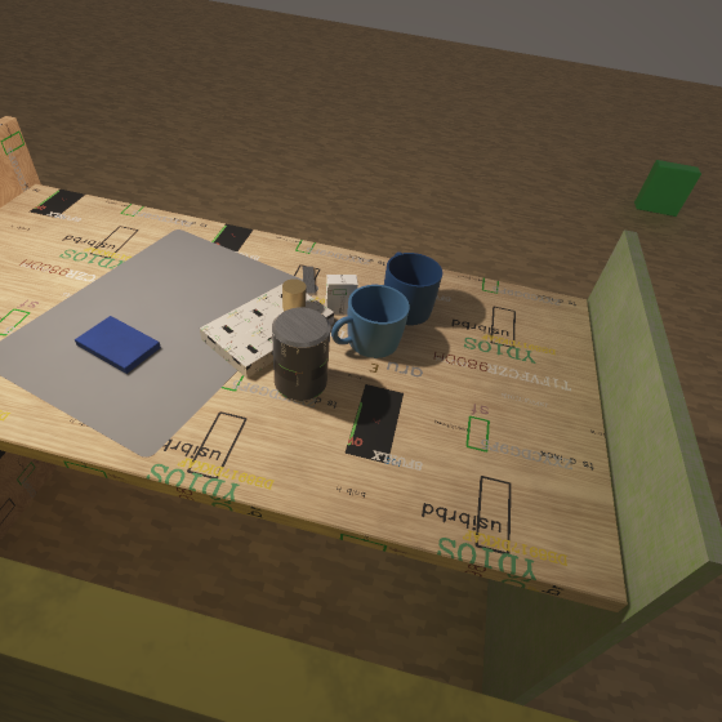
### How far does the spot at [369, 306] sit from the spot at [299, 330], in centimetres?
19.1 centimeters

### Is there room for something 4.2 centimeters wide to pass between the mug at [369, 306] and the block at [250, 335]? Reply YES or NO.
NO

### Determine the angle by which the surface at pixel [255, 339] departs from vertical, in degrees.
90°

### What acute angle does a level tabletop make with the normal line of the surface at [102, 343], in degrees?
90°

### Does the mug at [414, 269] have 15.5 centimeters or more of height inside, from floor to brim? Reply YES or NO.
NO

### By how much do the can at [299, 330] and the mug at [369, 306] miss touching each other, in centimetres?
3.3 centimeters

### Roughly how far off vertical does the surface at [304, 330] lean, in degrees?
90°

